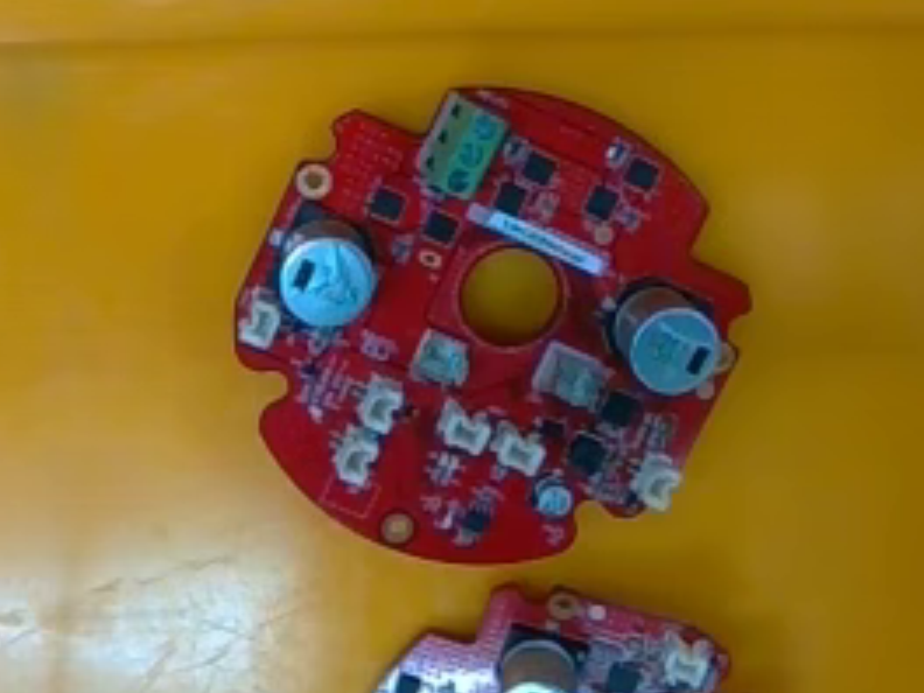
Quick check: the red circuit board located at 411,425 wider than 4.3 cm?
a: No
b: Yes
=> b
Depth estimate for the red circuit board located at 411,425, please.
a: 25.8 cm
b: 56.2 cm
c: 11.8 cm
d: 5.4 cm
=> a
